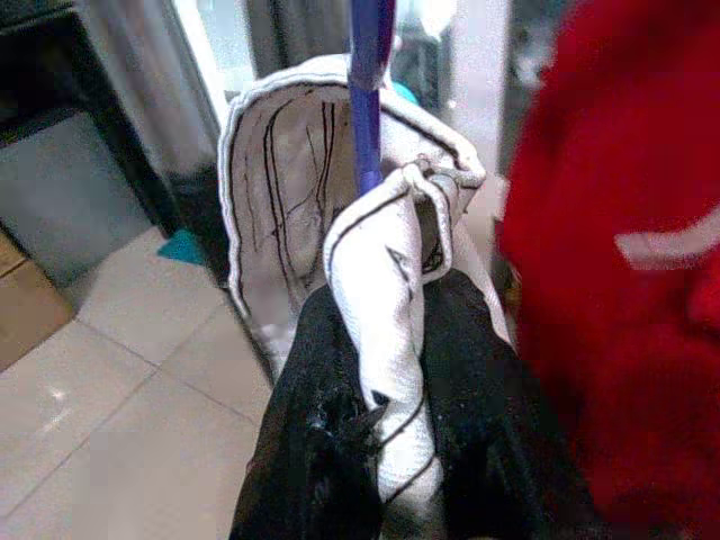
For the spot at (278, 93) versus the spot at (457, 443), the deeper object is the spot at (278, 93).
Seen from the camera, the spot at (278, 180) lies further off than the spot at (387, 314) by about 2 in.
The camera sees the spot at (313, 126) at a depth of 4 in.
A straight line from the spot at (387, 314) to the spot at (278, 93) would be 2 in long.
